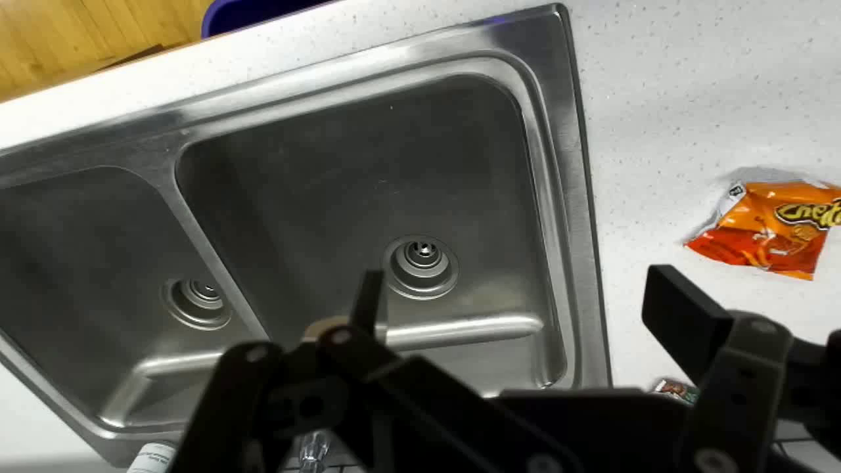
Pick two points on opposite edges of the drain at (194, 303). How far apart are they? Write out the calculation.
Real span ≈ 11.0 cm
Edges: (163, 291), (229, 317)
Span in the image = √((229 - 163)² + (317 - 291)²) = 71 px
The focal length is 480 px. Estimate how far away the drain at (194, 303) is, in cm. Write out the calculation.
Depth = focal length · real span / span in the image = 480 · 11.0 / 71 = 74.4 cm
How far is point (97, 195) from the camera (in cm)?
67.1
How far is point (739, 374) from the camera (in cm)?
8.9
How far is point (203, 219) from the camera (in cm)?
52.8
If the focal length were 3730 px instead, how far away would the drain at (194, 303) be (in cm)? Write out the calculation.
Depth = focal length · real span / span in the image = 3730 · 11.0 / 71 = 577.9 cm
